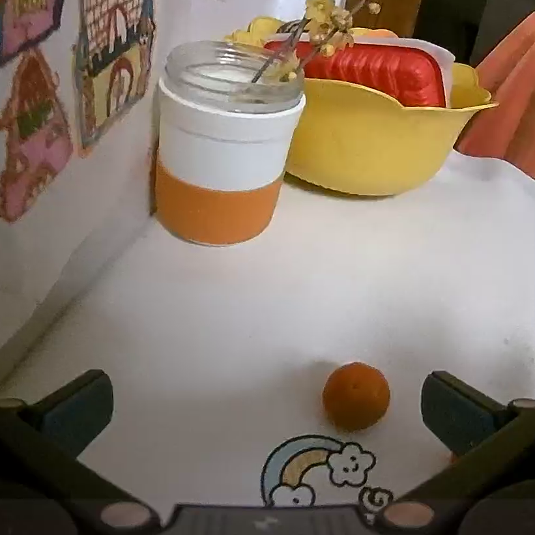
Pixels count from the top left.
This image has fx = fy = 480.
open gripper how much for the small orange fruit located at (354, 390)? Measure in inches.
1.2 in

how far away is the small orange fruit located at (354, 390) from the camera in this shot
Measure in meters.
0.200 m

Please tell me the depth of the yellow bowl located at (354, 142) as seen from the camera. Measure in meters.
0.312 m

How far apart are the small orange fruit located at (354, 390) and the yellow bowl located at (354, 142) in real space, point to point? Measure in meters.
0.176 m

